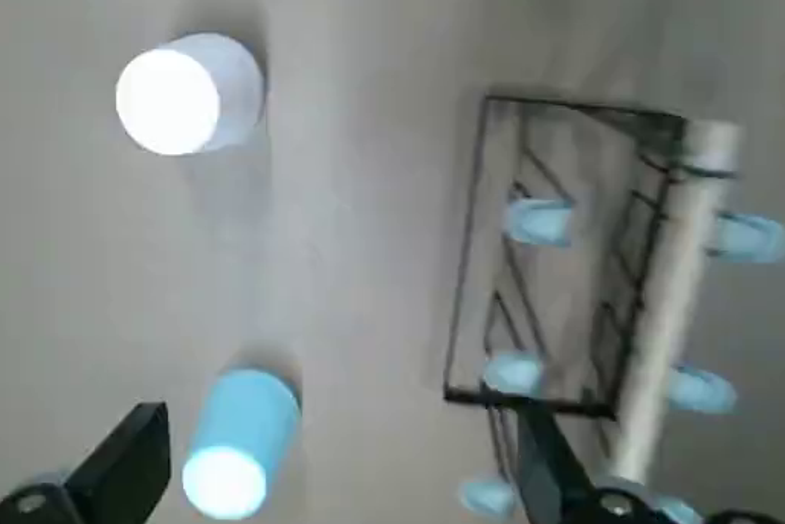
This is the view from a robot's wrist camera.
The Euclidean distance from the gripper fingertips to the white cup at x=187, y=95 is 23 cm.
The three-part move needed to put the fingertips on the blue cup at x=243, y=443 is 8 cm to the left, 12 cm down and 22 cm forward.
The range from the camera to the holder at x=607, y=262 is 43 cm.
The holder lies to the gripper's right.
